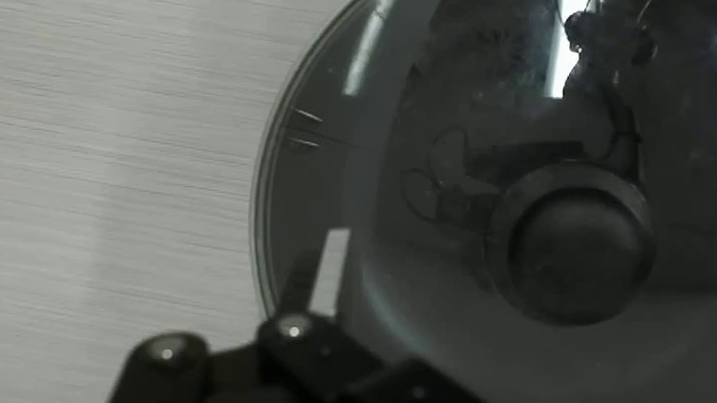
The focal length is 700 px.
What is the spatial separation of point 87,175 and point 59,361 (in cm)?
11.4

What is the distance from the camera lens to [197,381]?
4.11 inches

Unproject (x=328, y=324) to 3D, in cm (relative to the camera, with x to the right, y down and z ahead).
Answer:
(-0.5, 2.1, 11.9)

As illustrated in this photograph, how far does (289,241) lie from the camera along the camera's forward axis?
29.9 cm

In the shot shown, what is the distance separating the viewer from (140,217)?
0.421 m

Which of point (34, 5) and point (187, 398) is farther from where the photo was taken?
point (34, 5)

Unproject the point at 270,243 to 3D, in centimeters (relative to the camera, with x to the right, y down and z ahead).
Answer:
(-3.6, 1.7, 29.5)

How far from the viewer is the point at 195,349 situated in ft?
0.364

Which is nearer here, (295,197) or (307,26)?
(295,197)

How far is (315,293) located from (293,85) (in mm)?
166

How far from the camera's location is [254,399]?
11.3 centimetres

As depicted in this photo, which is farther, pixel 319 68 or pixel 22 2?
pixel 22 2

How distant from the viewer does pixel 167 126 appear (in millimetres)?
412

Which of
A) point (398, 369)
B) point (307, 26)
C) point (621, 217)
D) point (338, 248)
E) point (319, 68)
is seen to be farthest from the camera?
point (307, 26)

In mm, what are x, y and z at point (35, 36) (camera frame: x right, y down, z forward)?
(-186, -96, 421)

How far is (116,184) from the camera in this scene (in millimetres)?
422

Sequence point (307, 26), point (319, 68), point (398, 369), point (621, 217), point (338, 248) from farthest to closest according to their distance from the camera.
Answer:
point (307, 26) → point (319, 68) → point (621, 217) → point (338, 248) → point (398, 369)

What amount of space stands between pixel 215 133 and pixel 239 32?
0.191 ft

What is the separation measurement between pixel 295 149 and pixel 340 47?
0.151 feet

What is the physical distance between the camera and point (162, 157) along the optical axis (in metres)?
0.415

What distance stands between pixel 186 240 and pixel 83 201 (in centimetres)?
6.6

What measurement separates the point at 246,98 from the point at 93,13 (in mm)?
102

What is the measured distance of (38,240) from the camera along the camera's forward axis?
0.435 metres
